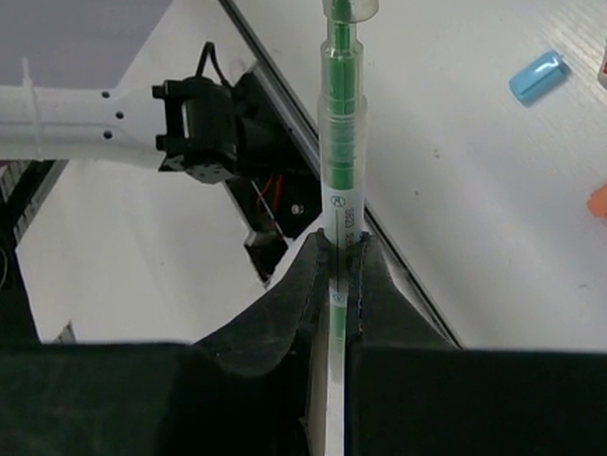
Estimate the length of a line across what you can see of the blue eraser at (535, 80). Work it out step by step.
Real span ≈ 4.4 cm
Edge pixels: (515, 94), (563, 61)
Span in the image = √((563 − 515)² + (94 − 61)²) = 58 px
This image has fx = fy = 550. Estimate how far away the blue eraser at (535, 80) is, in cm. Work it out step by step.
Depth = focal length × real span ÷ span in the image = 550 × 4.4 ÷ 58 = 41.7 cm
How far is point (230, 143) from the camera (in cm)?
49.7
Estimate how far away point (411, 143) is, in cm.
50.7
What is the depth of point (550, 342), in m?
0.416
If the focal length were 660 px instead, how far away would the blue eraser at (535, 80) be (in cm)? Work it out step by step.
Depth = focal length × real span ÷ span in the image = 660 × 4.4 ÷ 58 = 50.1 cm
